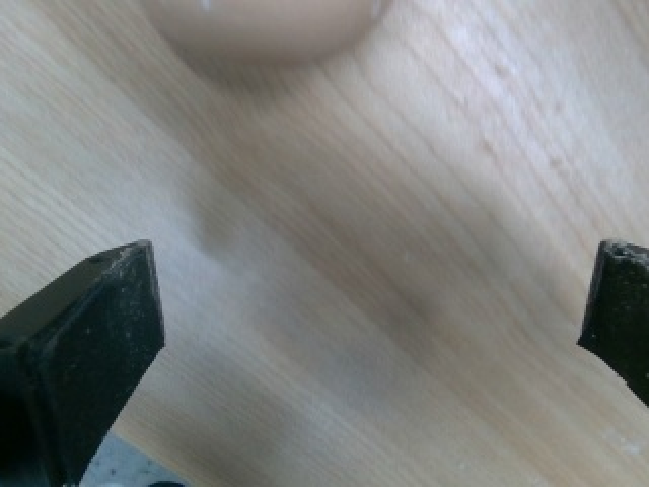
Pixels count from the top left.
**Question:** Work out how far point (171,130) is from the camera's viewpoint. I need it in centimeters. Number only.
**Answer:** 10.3

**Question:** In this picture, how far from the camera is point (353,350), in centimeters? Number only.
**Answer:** 12.2

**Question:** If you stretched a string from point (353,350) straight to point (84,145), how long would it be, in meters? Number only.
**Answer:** 0.085

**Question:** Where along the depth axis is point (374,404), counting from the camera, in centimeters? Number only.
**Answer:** 12.9

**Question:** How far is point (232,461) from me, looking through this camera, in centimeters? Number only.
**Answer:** 13.7

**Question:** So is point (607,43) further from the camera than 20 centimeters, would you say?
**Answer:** nope

